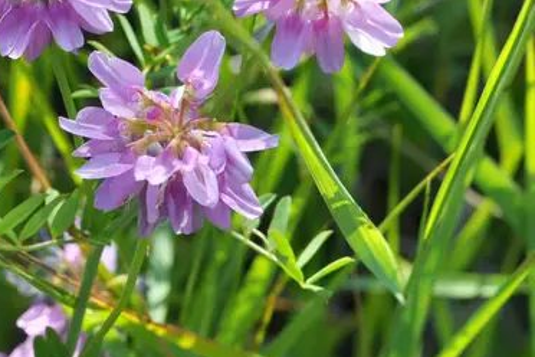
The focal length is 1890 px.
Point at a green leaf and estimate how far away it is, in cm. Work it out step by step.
Location: (321, 169)
Edges: (217, 2), (401, 298)
Span in pixels = sqrt((401 - 217)^2 + (298 - 2)^2) = 349 px
Physical span ≈ 4.6 cm
Distance = focal length * physical span / span in pixels = 1890 * 4.6 / 349 = 24.9 cm
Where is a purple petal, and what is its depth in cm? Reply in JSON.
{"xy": [203, 64], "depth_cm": 22.7}
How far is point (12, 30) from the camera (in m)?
0.228
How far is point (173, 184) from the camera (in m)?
0.222
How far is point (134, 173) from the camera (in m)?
0.217
